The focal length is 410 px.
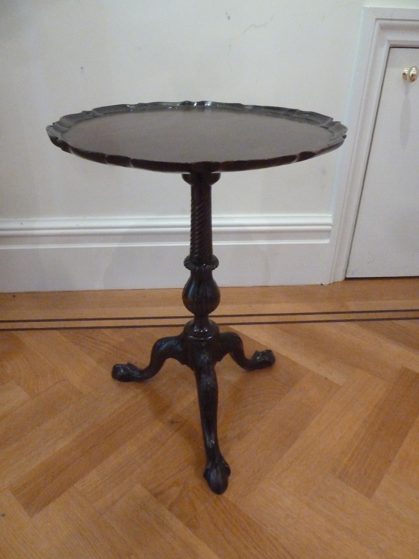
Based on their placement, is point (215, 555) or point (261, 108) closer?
point (215, 555)

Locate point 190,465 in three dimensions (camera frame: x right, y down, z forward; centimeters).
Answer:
(-4, 43, 95)

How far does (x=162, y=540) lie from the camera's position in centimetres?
81

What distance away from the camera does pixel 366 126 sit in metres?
1.40

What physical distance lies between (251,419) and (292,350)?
1.04 ft

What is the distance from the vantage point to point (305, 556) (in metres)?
0.78

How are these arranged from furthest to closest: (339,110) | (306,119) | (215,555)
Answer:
(339,110) → (306,119) → (215,555)

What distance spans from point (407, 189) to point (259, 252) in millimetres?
593

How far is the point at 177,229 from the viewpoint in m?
1.52

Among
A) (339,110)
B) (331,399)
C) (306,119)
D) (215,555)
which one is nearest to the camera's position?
(215,555)

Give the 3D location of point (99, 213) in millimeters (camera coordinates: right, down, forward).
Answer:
(-396, -239, 1497)

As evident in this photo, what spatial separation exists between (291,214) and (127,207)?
60cm

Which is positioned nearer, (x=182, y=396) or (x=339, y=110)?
(x=182, y=396)

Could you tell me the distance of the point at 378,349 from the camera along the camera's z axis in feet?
4.31

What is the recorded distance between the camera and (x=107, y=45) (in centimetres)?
125

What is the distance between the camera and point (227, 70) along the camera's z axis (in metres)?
1.29

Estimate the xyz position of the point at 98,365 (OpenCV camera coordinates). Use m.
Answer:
(-0.33, 0.26, 1.25)

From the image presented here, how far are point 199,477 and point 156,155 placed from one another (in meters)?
0.70

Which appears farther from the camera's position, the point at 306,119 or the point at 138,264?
the point at 138,264

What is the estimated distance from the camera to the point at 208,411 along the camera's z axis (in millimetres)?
960

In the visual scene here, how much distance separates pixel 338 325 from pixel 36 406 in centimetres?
98

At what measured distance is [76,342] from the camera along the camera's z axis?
134 centimetres

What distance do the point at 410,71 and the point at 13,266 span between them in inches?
60.5
